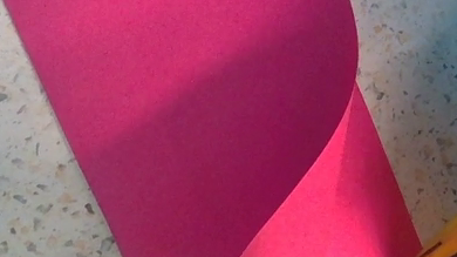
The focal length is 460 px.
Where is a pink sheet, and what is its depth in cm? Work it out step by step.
Position in the image: (182, 14)
Endpoints: (78, 159), (355, 33)
Size in the image = √((355 − 78)² + (159 − 33)²) = 304 px
Physical size ≈ 10.1 cm
Distance from the camera = focal length × physical size ÷ size in the image = 460 × 10.1 ÷ 304 = 15.3 cm
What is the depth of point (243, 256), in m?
0.15
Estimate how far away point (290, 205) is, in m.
0.15
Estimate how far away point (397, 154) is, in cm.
15.8
